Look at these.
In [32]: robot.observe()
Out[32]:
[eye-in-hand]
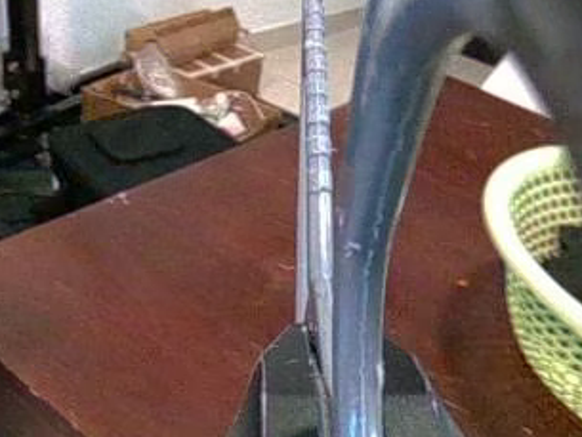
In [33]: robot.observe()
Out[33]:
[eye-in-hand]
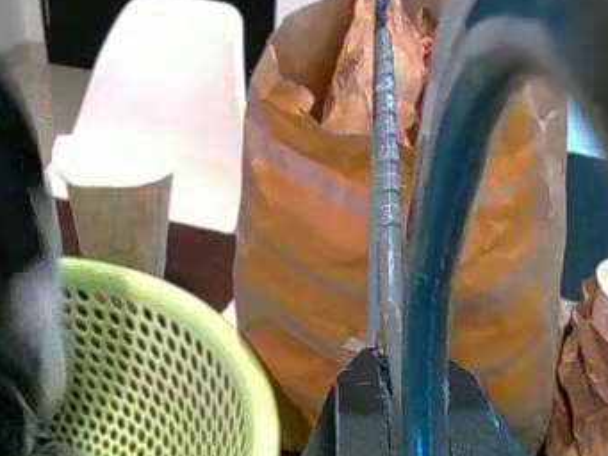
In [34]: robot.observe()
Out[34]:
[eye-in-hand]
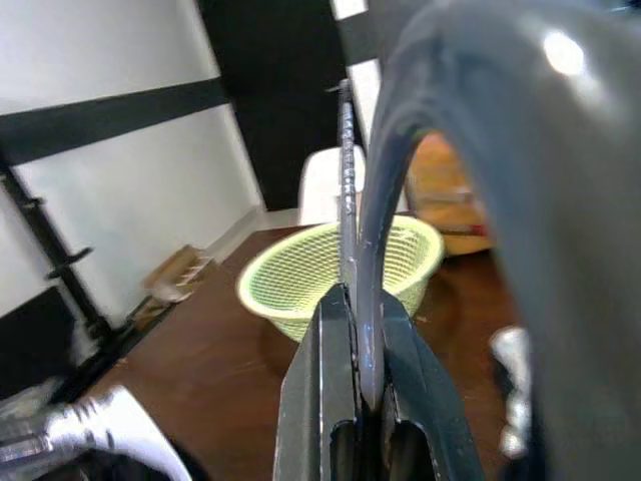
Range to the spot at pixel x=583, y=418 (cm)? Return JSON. {"value_cm": 6.1}
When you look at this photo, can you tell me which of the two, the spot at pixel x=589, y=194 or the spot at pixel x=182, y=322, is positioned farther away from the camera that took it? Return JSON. {"value": "spot at pixel x=182, y=322"}
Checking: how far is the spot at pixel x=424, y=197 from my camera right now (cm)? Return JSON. {"value_cm": 64.1}
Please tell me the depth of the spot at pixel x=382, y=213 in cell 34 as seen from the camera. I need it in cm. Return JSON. {"value_cm": 6.4}
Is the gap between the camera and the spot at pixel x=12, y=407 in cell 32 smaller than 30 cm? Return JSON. {"value": false}
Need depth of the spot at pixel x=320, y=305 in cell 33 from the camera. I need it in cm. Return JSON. {"value_cm": 35.4}
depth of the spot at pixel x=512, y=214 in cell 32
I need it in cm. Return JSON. {"value_cm": 51.6}
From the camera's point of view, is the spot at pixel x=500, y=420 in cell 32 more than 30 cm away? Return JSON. {"value": true}
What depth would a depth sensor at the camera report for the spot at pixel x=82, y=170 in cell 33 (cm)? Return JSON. {"value_cm": 54.1}
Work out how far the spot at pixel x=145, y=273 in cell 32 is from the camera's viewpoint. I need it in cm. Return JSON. {"value_cm": 50.3}
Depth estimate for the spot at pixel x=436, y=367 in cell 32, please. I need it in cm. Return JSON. {"value_cm": 45.8}
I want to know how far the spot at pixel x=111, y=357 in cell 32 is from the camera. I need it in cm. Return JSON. {"value_cm": 43.6}
